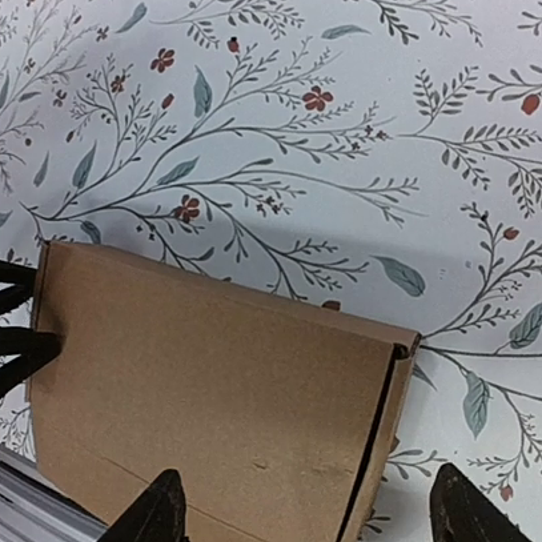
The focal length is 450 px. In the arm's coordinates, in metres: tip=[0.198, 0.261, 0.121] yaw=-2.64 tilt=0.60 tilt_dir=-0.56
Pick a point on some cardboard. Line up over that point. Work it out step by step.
Cardboard: pixel (265, 396)
Going straight down, the gripper lands at: (358, 425)
Gap right in the image ≈ -0.034 m
Gap up in the image ≈ 0.008 m
Image right, in the arm's axes = (cos(yaw), sin(yaw)) = (cos(-2.64), sin(-2.64)) = (-0.877, -0.481)
Image up, in the arm's axes = (-sin(yaw), cos(yaw)) = (0.481, -0.877)
Move = gap right × image right + gap up × image up = -0.034 × (-0.877, -0.481) + 0.008 × (0.481, -0.877) = (0.034, 0.009) m
New position = tip + move = (0.198, 0.261) + (0.034, 0.009) = (0.232, 0.270) m
Length of the move = √(0.034² + 0.009²) = 0.035 m
Already lined up (within 0.02 m)? 0.035 ≥ 0.02, so no
